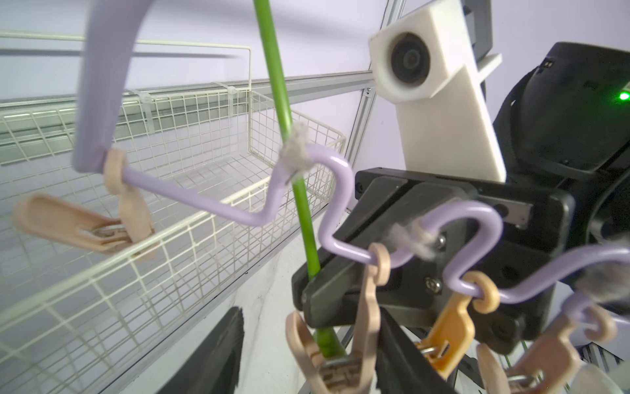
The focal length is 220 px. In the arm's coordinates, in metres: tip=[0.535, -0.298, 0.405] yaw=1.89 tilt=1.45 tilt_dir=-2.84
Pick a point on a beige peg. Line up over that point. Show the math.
Beige peg: pixel (366, 328)
Spot straight below the gripper: (310, 319)
Offset right in the picture ≈ 0.016 m
Offset up in the picture ≈ -0.011 m
Picture right, in the arm's axes = (cos(yaw), sin(yaw)) = (cos(1.89), sin(1.89)) = (-0.314, 0.949)
Picture up, in the arm's axes = (-sin(yaw), cos(yaw)) = (-0.949, -0.314)
Move = offset right * picture right + offset up * picture up = 0.016 * (-0.314, 0.949) + (-0.011) * (-0.949, -0.314) = (0.005, 0.019) m
Goal = tip + move = (0.535, -0.298) + (0.005, 0.019) = (0.540, -0.279) m
Distance to move = sqrt(0.005^2 + 0.019^2) = 0.01965 m
Already lined up (within 0.02 m)? 0.01965 < 0.02, so yes
